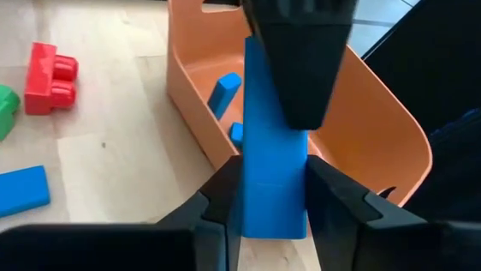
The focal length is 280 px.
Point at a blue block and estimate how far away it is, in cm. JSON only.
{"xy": [8, 193], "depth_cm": 20.5}
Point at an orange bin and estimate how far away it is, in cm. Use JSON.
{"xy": [369, 139], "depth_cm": 32.5}
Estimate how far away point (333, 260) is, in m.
0.071
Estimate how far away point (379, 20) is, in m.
2.806
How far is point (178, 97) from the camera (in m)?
0.299
